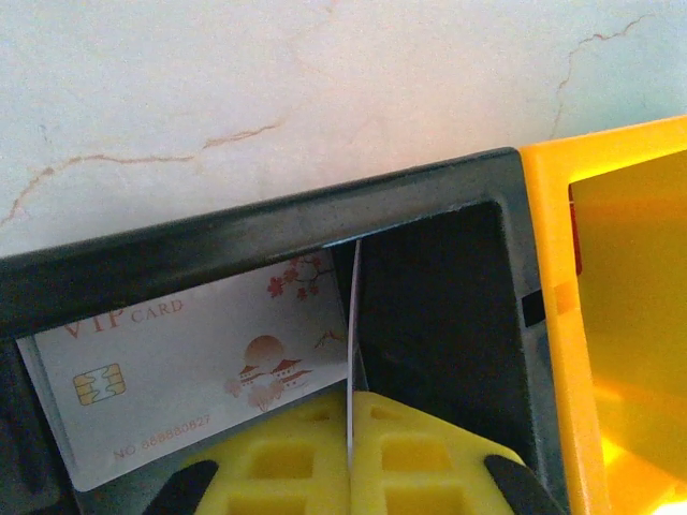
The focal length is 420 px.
How far does the camera sit from the white VIP card located at column 193, row 364? Measure in inches.
Looks like 4.8 inches.
In this photo, does the black bin located at column 268, row 227 lie less than 1 inch from the point the shot was taken from?
No
Relative to the camera, is the surface at column 584, row 487 farther off than the surface at column 371, row 346?
No
In this picture, how far from the camera is the surface at column 316, row 255? Measure in inches.
That's 5.5 inches.
Camera distance of the surface at column 365, row 193? Measure in inches.
Maybe 2.8 inches.
Estimate the distance between the camera and the surface at column 184, row 355. Measure in inches.
It's about 4.7 inches away.
How far is the white VIP card located at column 193, row 364 away from the black bin located at column 268, row 227? Measure in inches.
The distance is about 3.0 inches.
Estimate the camera's range to the surface at column 663, row 207. Measure in inches.
Close to 6.3 inches.
